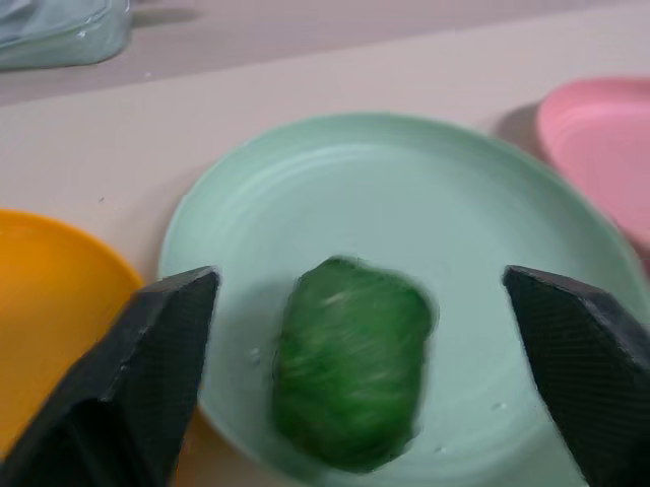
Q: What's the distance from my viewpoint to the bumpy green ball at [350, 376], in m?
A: 0.102 meters
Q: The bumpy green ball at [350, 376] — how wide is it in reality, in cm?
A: 4.1 centimeters
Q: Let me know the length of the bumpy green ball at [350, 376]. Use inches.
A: 2.3 inches
